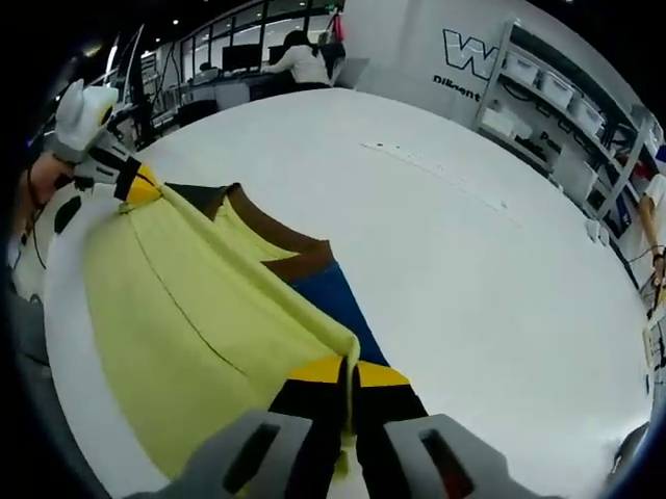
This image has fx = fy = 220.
Question: Report the point-to-point distance between the yellow garment located at <177, 312> and the surface at <479, 287>. Round it.
Answer: 0.24 m

Question: Estimate how far from the lens the surface at <523, 179> is. Round it.
Answer: 0.42 m

Question: distance the surface at <523, 179> and the surface at <305, 307>
Round it.
Answer: 0.64 m

Question: Along the viewing direction, how far away is the surface at <440, 211>? Round it.
Answer: 0.23 m

Question: Next: the yellow garment located at <177, 312> or the surface at <431, 205>, which is closer to the camera?
Answer: The yellow garment located at <177, 312>

Question: how far away is the surface at <492, 241> from the camera in this shot
Round it.
Answer: 0.22 m

Question: Give an estimate of the distance between the surface at <354, 300> and the surface at <440, 211>. Round it.
Answer: 0.16 m

Question: What's the z-distance of the surface at <479, 287> from the camera? Round it.
Answer: 0.17 m

